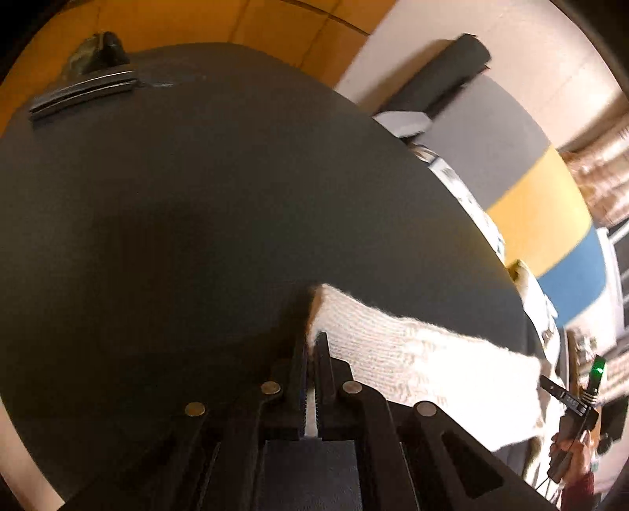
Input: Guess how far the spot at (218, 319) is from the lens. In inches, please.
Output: around 4.7 in
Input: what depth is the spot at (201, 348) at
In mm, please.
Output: around 109 mm
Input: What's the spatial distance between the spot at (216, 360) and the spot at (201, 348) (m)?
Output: around 0.010 m
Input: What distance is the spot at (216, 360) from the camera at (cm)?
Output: around 11.0 cm
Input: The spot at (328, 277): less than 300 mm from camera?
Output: yep
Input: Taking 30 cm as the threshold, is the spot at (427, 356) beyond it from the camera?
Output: nope
